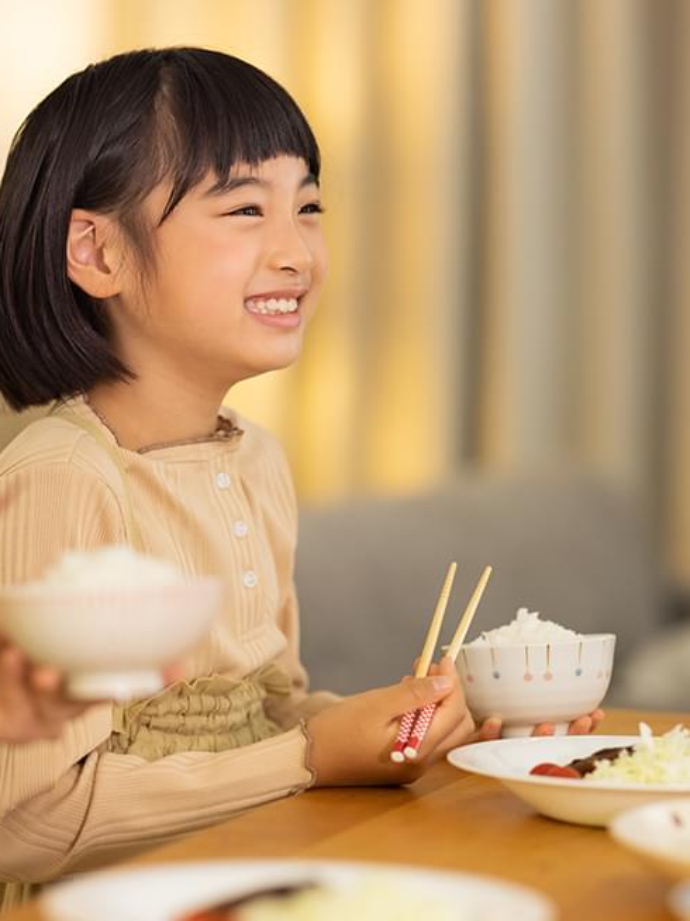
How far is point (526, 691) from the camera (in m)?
1.65
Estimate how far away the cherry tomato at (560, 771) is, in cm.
150.4
